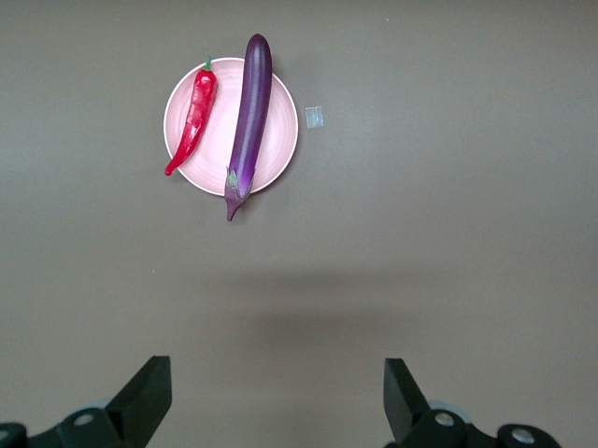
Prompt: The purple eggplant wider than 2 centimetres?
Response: Yes

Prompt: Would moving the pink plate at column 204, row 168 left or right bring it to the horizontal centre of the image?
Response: Right

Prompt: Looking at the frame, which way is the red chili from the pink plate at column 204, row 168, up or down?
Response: Up

